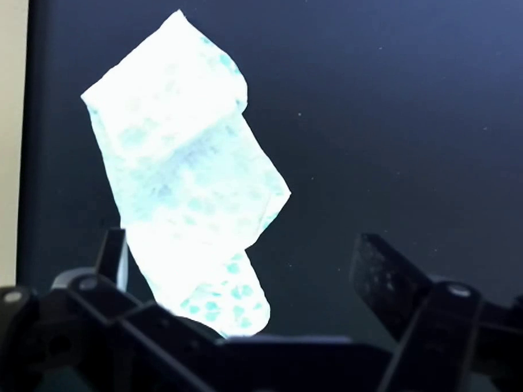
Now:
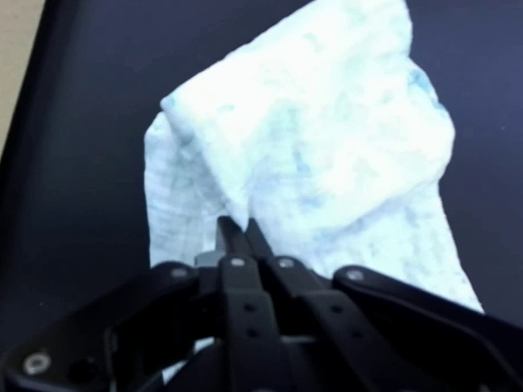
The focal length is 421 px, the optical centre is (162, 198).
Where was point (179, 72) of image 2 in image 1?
[100, 65]
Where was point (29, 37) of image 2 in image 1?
[22, 58]
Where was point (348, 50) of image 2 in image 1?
[168, 55]
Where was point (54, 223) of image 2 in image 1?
[54, 149]
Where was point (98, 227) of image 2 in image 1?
[76, 149]
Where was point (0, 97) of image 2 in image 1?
[15, 90]
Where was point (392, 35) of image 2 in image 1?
[191, 43]
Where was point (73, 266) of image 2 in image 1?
[68, 170]
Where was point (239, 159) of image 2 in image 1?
[121, 117]
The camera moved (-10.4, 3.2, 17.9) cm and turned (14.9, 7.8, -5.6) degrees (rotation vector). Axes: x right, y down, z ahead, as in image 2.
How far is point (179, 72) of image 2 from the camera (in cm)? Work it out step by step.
Match in image 1: (100, 65)
Lens distortion: small
Without the rotation = (100, 65) rotated by (-14.9, -7.8, 5.6) degrees = (52, 169)
Parallax in x = 52 - 179 = -127 px
Pixels from centre = 52 - 162 = -110 px
Depth = (focal length * move right - pixels from centre * move ahead) / parallax = (421 * (-10.4) - (-110) * 17.9) / (-127) = (-4378.4 - (-1969)) / (-127) = -2409.4 / (-127) = 19.0 cm
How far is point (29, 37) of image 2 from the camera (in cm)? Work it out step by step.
Match in image 1: (22, 58)
Lens distortion: small
Without the rotation = (22, 58) rotated by (-14.9, -7.8, 5.6) degrees = (-26, 153)
Parallax in y = 153 - 37 = 116 px
Pixels from centre = 153 - 198 = -45 px
Depth = (focal length * move down - pixels from centre * move ahead) / parallax = (421 * 3.2 - (-45) * 17.9) / 116 = (1347.2 - (-805.5)) / 116 = 2152.7 / 116 = 18.6 cm
